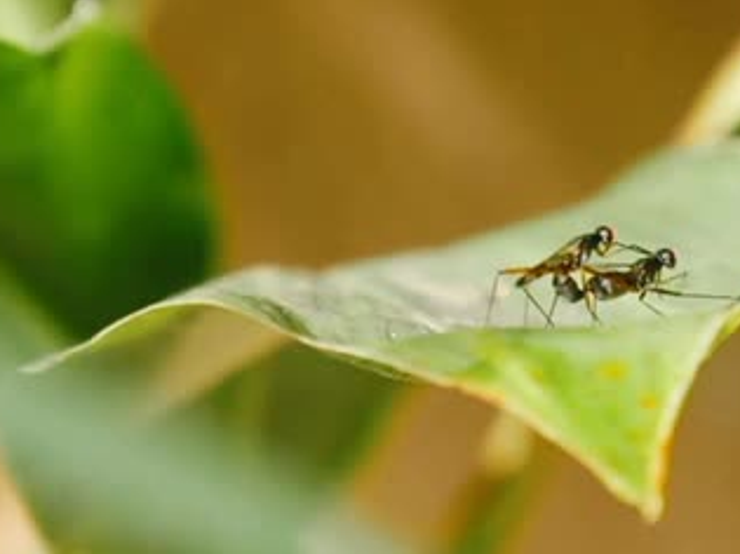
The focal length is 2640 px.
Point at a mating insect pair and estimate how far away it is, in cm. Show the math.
Position in the image: (597, 275)
Edge pixels: (492, 285), (738, 296)
Size in pixels = sqrt((738 - 492)^2 + (296 - 285)^2) = 246 px
Physical size: about 1.3 cm
Depth = focal length * physical size / size in pixels = 2640 * 1.3 / 246 = 14.0 cm
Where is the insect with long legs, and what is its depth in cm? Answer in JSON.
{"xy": [628, 282], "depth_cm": 13.8}
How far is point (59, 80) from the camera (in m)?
0.154
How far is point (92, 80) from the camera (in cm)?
15.7
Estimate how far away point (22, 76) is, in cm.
15.1
